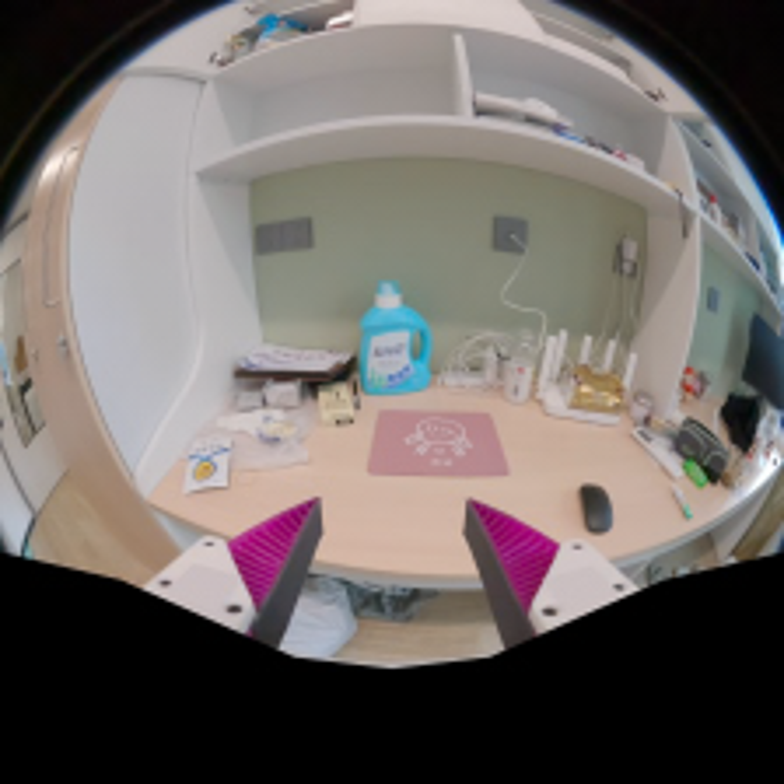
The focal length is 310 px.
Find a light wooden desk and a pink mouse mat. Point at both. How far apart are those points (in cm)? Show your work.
Light wooden desk: at (404, 519), depth ≈ 44.5 cm
Pink mouse mat: at (439, 442), depth ≈ 60.7 cm
Gap in the image plane ≈ 12.2 cm
Depth gap = 60.7 − 44.5 = 16.2 cm
Distance = √(gap in the image plane² + depth gap²) = √(12.2² + 16.2²) = 20.3 cm
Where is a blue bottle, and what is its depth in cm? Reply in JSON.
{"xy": [397, 341], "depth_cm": 71.1}
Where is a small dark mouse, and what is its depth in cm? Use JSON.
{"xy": [596, 509], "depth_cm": 39.6}
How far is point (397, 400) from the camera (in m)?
0.754
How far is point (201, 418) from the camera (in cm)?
61.6
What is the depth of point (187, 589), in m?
0.062
